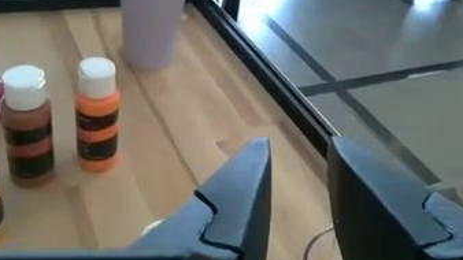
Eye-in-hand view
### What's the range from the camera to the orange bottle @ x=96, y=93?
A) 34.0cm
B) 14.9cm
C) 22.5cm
A)

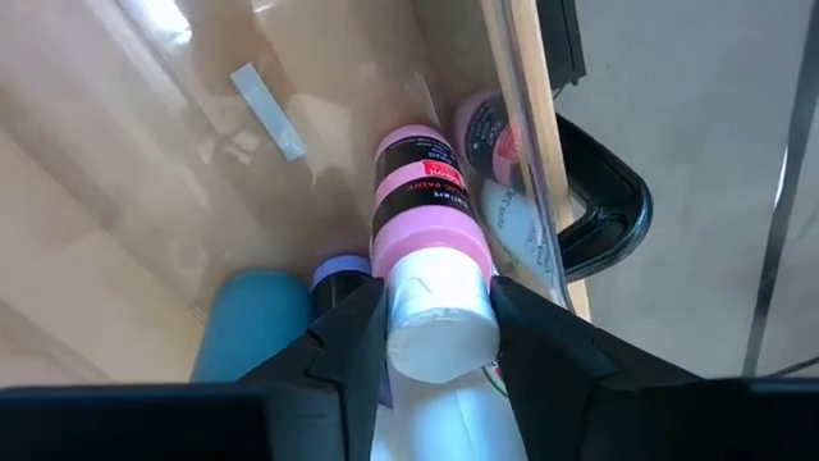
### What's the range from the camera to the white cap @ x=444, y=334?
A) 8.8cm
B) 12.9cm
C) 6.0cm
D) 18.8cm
A)

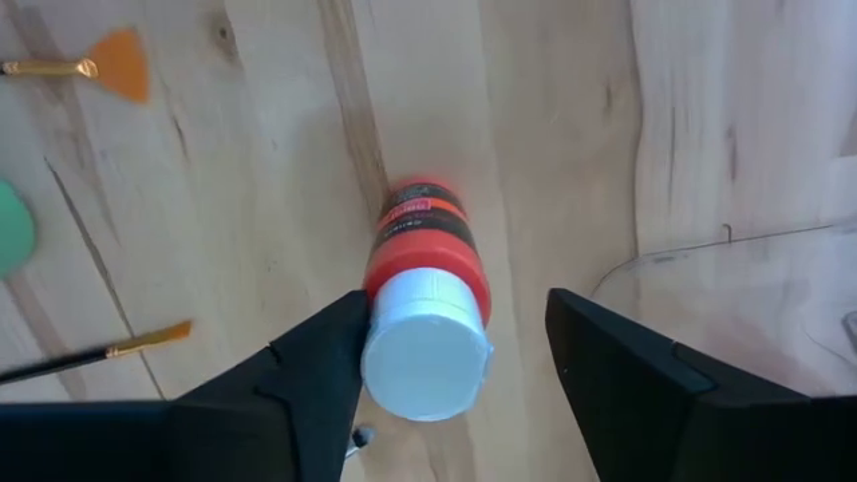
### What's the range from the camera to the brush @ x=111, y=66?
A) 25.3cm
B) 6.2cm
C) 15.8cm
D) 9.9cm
C)

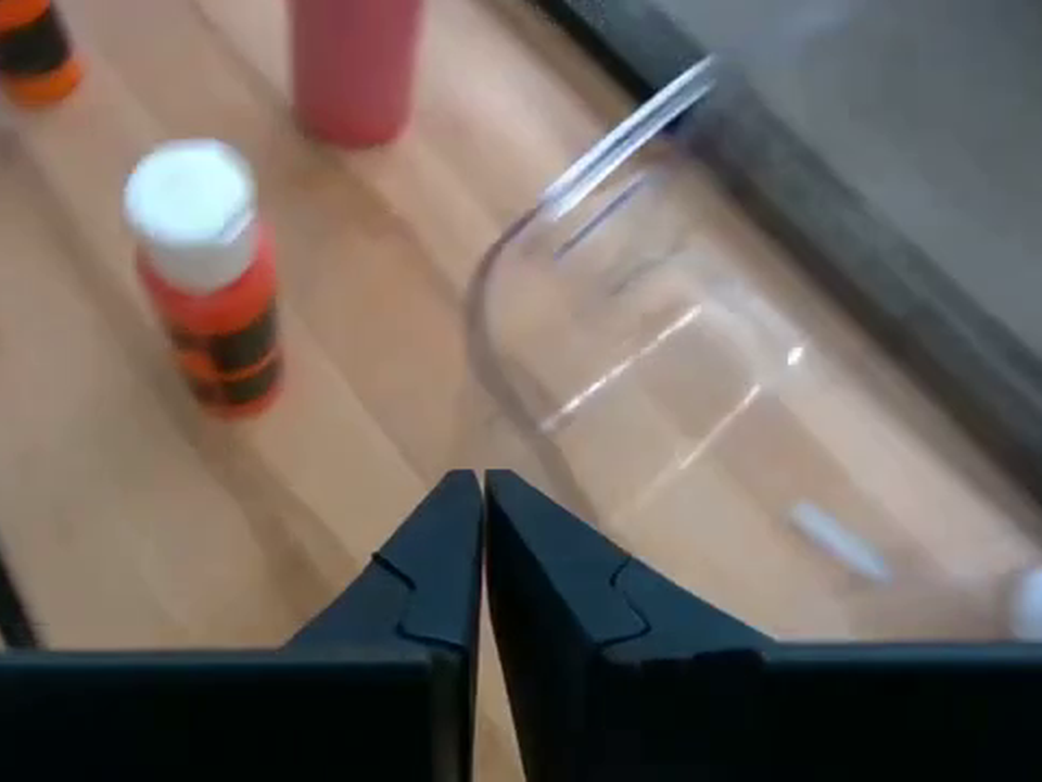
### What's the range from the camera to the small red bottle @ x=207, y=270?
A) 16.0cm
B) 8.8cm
A)

